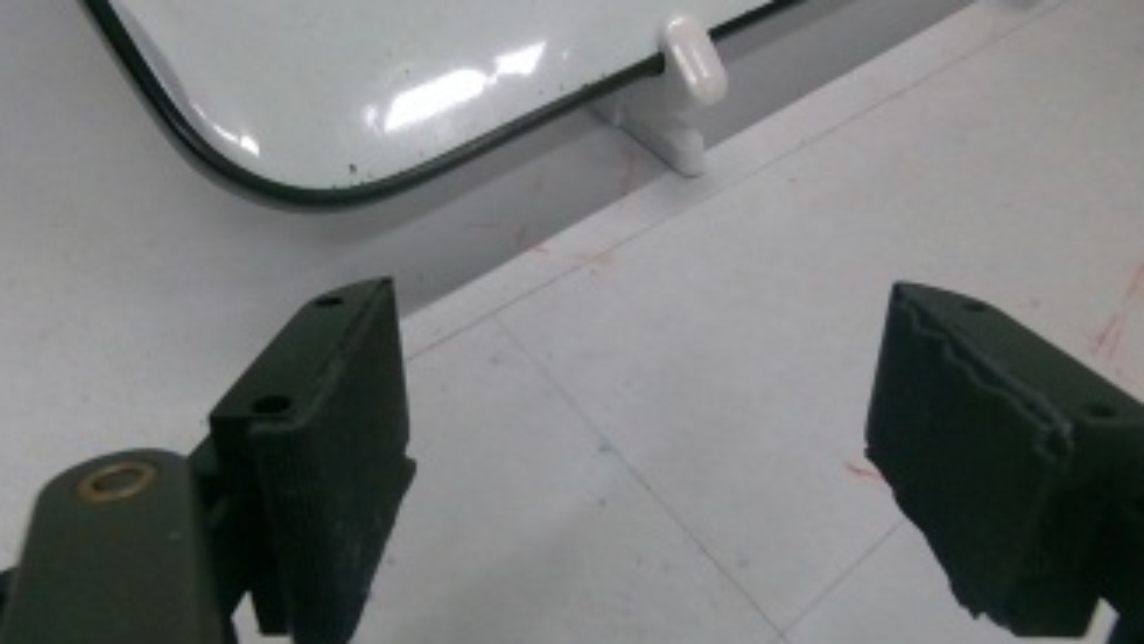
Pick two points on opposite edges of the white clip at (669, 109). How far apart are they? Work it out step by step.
Actual span ≈ 3.1 cm
Endpoints: (645, 143), (713, 49)
Span in pixels = √((713 − 645)² + (143 − 49)²) = 116 px
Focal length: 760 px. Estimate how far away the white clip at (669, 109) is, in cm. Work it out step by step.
Distance = focal length × actual span ÷ span in pixels = 760 × 3.1 ÷ 116 = 20.3 cm
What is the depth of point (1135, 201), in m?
0.219
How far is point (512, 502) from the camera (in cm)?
15.1
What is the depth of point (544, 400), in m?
0.164
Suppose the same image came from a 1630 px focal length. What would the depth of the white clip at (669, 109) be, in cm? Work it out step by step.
Distance = focal length × actual span ÷ span in pixels = 1630 × 3.1 ÷ 116 = 43.6 cm
